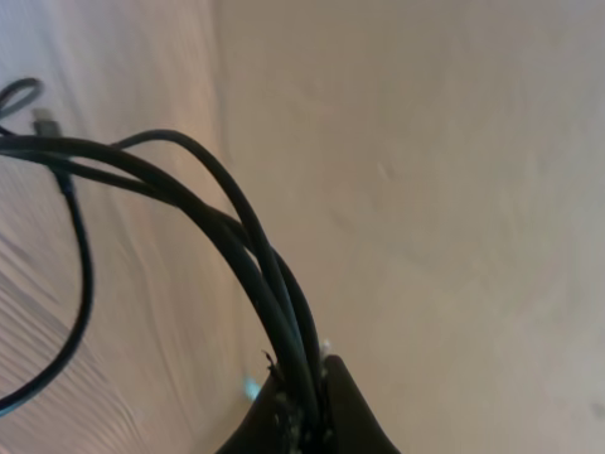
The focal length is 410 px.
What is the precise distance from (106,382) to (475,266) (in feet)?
1.687

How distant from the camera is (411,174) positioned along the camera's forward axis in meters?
0.393

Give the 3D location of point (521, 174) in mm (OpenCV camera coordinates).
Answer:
(179, -43, 327)

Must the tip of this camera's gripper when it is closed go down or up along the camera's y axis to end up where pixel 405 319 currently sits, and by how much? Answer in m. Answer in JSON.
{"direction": "down", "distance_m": 0.086}

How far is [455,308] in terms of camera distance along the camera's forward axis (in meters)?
0.457

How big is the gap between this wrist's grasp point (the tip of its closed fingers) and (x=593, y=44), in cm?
28.4

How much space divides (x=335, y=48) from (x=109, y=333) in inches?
17.41

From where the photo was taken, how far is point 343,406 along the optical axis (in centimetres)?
6.7

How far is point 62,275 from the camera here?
0.433 meters

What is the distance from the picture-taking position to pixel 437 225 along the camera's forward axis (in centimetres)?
40.8

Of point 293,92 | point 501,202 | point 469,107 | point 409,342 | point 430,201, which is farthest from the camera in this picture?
point 409,342

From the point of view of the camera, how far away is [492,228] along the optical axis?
371mm

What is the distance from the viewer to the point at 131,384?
632 millimetres

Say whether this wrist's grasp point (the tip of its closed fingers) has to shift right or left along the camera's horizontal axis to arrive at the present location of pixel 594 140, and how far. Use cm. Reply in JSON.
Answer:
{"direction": "right", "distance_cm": 20.4}

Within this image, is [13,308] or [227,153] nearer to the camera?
[13,308]

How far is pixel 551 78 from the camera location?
0.906 ft

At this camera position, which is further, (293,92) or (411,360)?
(411,360)

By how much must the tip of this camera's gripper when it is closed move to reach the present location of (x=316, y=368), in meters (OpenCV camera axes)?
(0.000, -0.006, -0.014)

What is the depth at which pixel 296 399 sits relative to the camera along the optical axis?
0.072 m

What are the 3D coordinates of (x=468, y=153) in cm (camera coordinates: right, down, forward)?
(14.2, -6.3, 34.4)

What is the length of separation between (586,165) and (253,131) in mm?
346

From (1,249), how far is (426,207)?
0.391m

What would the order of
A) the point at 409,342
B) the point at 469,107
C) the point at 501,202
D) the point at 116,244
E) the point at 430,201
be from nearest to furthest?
the point at 469,107 < the point at 501,202 < the point at 430,201 < the point at 116,244 < the point at 409,342

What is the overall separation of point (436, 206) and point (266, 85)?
22.1 centimetres

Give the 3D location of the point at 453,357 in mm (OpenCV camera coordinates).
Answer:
(190, 164, 506)

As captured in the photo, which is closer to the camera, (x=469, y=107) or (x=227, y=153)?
(x=469, y=107)

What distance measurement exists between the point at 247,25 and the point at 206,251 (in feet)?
1.091
